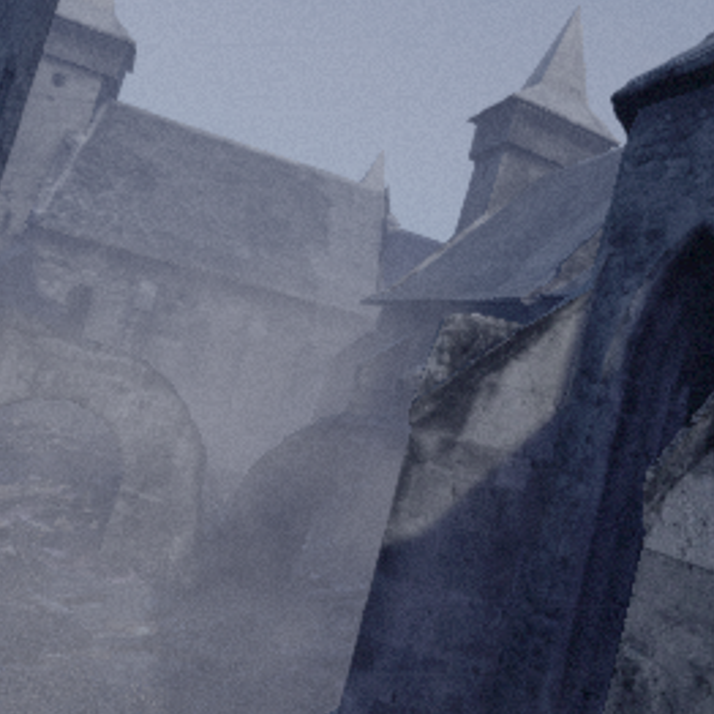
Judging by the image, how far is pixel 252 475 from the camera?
699 inches

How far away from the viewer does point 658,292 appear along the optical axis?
560cm

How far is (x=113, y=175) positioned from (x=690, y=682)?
123ft

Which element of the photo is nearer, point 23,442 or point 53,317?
point 23,442

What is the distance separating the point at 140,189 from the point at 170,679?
27.9m

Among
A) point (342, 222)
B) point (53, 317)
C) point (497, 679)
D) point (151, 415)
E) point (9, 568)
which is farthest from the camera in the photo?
point (342, 222)

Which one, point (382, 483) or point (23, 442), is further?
point (23, 442)

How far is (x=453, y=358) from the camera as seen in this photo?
21.5 feet

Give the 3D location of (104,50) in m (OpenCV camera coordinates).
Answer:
(-9.72, -12.49, 38.22)

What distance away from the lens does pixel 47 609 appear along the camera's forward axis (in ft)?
50.1

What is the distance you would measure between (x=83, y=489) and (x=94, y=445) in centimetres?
933

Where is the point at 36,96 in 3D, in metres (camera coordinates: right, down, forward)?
(-12.10, -10.37, 37.99)

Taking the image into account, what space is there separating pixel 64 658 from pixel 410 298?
46.7 feet

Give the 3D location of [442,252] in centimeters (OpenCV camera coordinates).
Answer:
(311, -364, 3015)

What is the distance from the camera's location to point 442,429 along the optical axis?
6465mm

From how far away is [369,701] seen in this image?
6.48 metres

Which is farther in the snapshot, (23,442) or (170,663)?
(23,442)

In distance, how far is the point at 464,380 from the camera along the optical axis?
642 cm

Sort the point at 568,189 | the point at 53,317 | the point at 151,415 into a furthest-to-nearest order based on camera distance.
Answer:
the point at 53,317
the point at 568,189
the point at 151,415

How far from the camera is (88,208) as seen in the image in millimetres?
36666

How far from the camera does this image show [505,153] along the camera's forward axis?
99.4ft

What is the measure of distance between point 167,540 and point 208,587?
1.49 meters

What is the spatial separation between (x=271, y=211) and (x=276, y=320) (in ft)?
17.1
